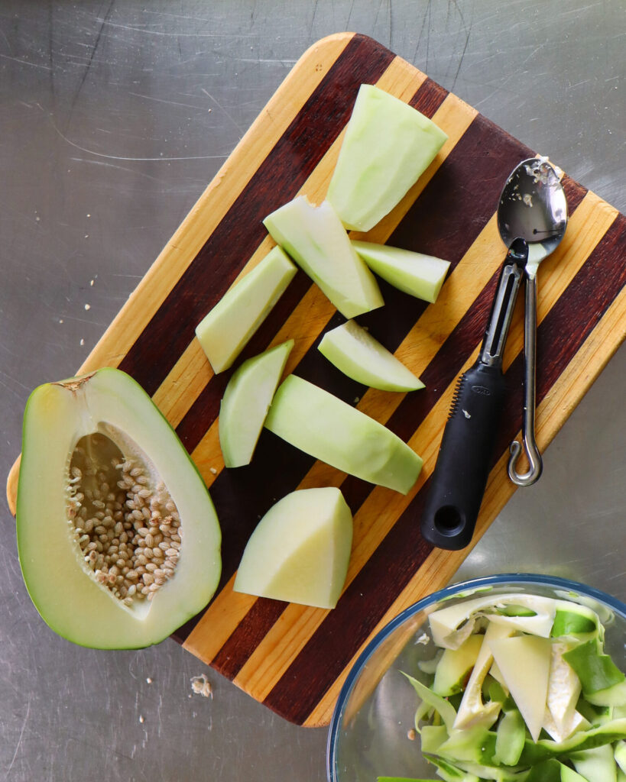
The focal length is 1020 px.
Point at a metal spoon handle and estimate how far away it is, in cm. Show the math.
Location: (528, 395)
Opposite edges: (525, 485), (534, 273)
Apparent size = sqrt((534 - 525)^2 + (485 - 273)^2) = 212 px
Actual size ≈ 12.1 cm
Distance = focal length * actual size / apparent size = 1020 * 12.1 / 212 = 58.2 cm
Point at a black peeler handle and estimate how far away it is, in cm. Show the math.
Location: (472, 422)
Opposite edges: (442, 547), (520, 239)
Apparent size = sqrt((520 - 442)^2 + (547 - 239)^2) = 318 px
Actual size ≈ 17.7 cm
Distance = focal length * actual size / apparent size = 1020 * 17.7 / 318 = 56.8 cm
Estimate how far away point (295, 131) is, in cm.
59.6
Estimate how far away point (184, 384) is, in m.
0.607
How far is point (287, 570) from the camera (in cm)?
58.3
